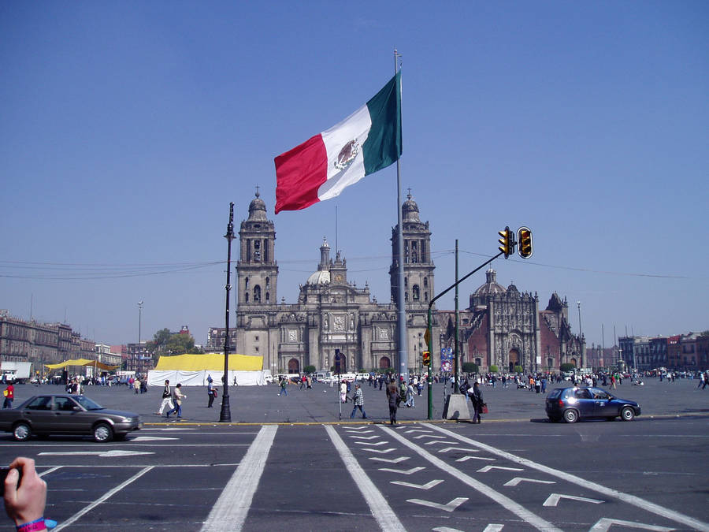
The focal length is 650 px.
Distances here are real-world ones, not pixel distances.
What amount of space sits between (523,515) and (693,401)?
1210 inches

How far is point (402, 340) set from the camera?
2255cm

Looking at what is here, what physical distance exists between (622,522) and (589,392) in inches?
643

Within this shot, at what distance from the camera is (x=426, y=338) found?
24.4 meters

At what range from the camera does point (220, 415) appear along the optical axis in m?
24.3

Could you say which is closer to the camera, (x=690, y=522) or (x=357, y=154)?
(x=690, y=522)

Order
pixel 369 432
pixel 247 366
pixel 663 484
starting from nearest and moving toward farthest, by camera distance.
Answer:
pixel 663 484 < pixel 369 432 < pixel 247 366

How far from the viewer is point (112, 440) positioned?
1756cm

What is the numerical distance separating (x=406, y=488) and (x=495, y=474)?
2.18 m

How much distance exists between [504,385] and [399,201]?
1923 inches

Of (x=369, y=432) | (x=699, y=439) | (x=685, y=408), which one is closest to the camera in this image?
(x=699, y=439)

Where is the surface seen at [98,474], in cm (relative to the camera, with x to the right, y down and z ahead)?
(-478, 388, 1221)

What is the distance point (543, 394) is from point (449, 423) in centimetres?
2602

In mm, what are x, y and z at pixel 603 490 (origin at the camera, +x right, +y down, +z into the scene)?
(3891, 3515, 10250)

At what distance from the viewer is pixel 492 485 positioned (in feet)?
35.5

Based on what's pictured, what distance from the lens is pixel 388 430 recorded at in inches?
815

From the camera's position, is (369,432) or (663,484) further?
(369,432)

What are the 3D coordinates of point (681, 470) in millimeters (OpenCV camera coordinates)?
(6038, 3764, 12078)

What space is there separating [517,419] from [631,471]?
42.7ft

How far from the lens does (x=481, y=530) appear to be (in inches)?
310

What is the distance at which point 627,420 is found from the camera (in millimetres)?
23359

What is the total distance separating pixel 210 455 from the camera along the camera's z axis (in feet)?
48.7

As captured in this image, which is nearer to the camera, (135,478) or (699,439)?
(135,478)
